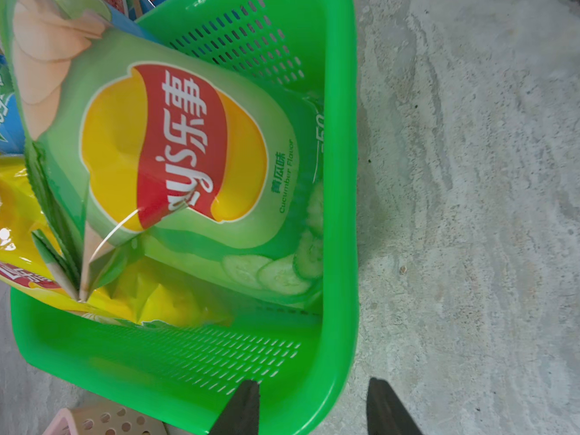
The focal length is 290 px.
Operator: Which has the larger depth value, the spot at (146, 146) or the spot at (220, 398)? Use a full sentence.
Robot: Comparing the spot at (146, 146) with the spot at (220, 398), the object at greater depth is the spot at (220, 398).
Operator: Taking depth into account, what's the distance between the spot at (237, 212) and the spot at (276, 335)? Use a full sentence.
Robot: A string stretched from the spot at (237, 212) to the spot at (276, 335) would measure 0.139 m.
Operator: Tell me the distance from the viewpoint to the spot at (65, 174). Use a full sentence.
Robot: From where the picture was taken, the spot at (65, 174) is about 0.129 m away.
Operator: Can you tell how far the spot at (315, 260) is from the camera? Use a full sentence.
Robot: From the viewpoint of this photo, the spot at (315, 260) is 0.178 m away.
